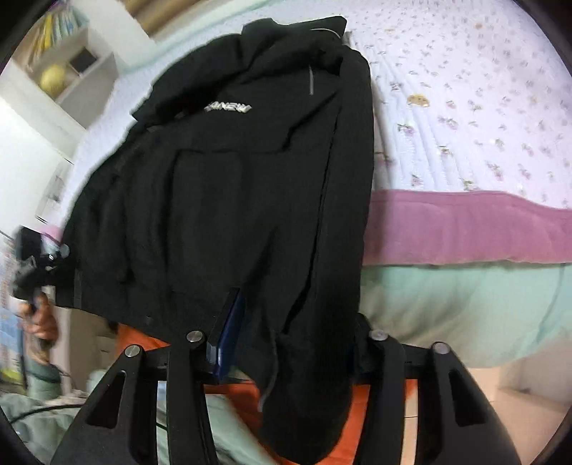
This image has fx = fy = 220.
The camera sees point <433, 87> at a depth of 16 centimeters.
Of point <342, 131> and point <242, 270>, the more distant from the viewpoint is point <242, 270>.
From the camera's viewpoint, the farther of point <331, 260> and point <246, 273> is point <246, 273>.
